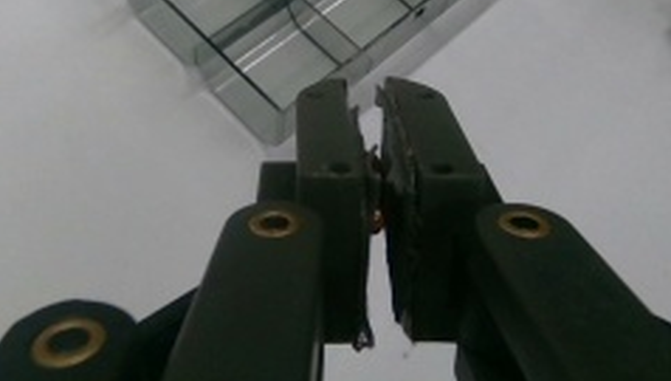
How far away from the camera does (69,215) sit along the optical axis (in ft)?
0.901

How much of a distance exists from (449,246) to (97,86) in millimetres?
262

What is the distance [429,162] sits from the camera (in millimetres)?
87

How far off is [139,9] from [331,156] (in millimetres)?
258

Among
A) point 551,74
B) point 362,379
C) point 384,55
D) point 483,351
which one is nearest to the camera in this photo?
point 483,351

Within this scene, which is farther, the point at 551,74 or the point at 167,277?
the point at 551,74

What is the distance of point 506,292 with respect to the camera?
0.224ft

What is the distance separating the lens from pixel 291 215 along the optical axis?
80mm

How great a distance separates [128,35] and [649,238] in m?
0.287

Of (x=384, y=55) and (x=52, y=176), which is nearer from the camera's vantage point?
(x=52, y=176)

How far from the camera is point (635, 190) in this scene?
320 millimetres

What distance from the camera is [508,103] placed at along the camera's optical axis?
33.0cm

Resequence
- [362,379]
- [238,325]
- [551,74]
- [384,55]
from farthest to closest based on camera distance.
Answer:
1. [551,74]
2. [384,55]
3. [362,379]
4. [238,325]

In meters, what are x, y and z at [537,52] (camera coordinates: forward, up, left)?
(0.346, 0.079, -0.115)

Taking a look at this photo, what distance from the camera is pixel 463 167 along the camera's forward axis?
0.085 metres

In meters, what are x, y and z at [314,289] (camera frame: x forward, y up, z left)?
(0.067, -0.011, 0.002)

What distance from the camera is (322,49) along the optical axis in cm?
32.3

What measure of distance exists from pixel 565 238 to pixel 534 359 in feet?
0.062

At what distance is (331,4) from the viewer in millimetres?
339

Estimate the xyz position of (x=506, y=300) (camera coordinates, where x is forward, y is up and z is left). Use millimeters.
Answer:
(68, -12, -19)

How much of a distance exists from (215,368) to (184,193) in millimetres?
239

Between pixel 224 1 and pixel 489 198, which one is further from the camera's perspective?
pixel 224 1
